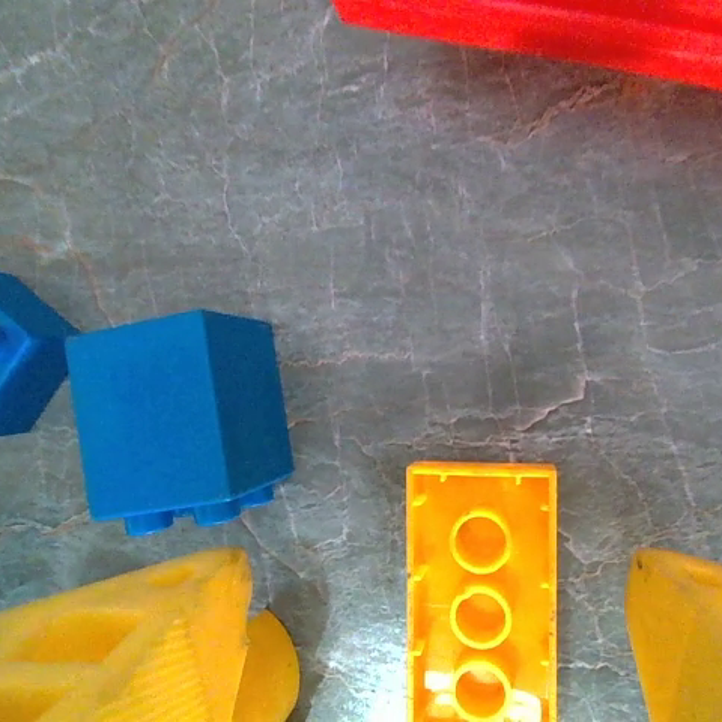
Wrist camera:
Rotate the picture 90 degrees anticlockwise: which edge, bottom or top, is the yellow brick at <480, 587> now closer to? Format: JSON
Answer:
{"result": "top"}
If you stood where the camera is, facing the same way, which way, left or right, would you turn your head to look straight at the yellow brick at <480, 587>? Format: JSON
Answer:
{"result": "right"}
